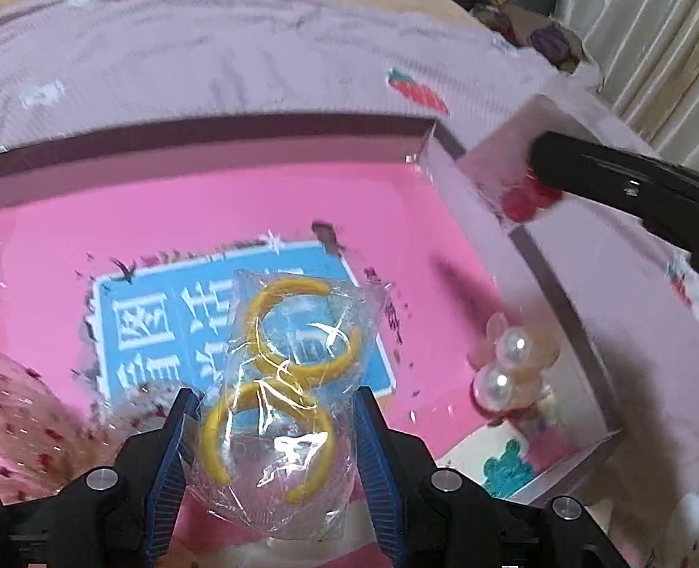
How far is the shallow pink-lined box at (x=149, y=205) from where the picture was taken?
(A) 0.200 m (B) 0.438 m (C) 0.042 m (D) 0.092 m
A
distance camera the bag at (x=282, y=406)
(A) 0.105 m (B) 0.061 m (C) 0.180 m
A
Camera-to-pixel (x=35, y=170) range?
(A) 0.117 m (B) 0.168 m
B
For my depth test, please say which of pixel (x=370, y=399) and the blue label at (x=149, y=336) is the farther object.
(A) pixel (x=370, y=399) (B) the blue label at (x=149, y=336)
B
